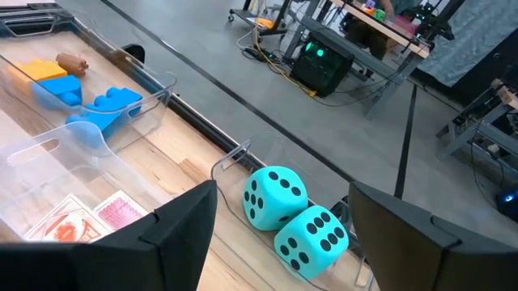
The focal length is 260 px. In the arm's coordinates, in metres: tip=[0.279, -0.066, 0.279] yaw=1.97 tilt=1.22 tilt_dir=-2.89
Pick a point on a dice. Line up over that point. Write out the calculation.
Dice: pixel (273, 193)
Going straight down, the gripper lands: below the picture
Gap right in the picture ≈ 0.094 m
Gap up in the picture ≈ 0.177 m
Picture right, in the arm's axes = (cos(yaw), sin(yaw)) = (cos(1.97), sin(1.97)) = (-0.389, 0.921)
Picture up, in the arm's axes = (-sin(yaw), cos(yaw)) = (-0.921, -0.389)
Move = gap right * picture right + gap up * picture up = 0.094 * (-0.389, 0.921) + 0.177 * (-0.921, -0.389) = (-0.200, 0.018) m
New position = tip + move = (0.279, -0.066) + (-0.200, 0.018) = (0.079, -0.048) m
Distance to move = sqrt((-0.200)^2 + 0.018^2) = 0.201 m
Lined up before the move (within 0.02 m)? 0.201 >= 0.02, so no
